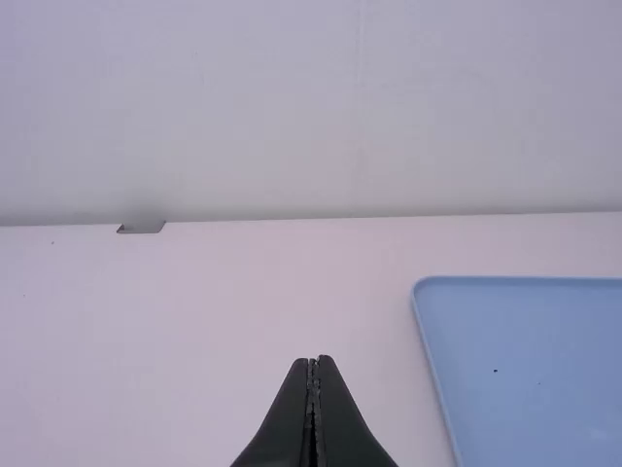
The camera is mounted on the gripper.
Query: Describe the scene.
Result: A pale, pinkish-white surface meets a plain light wall at the back. A blue tray with a raised rim sits on the right, partly out of frame. Dark gripper fingers point up from the bottom edge.
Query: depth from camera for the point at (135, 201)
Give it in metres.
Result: 0.585
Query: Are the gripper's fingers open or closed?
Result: The gripper's fingers look closed, with their tips together or nearly so.
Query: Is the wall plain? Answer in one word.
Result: Yes
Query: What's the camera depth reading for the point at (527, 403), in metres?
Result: 0.297
